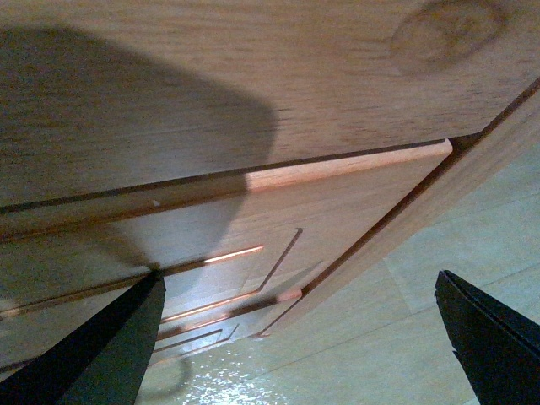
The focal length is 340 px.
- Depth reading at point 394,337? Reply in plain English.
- Roughly 48.1 cm.
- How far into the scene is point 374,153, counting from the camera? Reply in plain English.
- 8.1 cm.
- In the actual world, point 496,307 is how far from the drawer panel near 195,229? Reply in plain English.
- The distance is about 7.6 cm.
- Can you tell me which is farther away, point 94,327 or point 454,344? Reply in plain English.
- Point 454,344.
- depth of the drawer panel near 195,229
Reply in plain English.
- About 8.0 cm.
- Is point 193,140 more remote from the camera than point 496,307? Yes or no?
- No
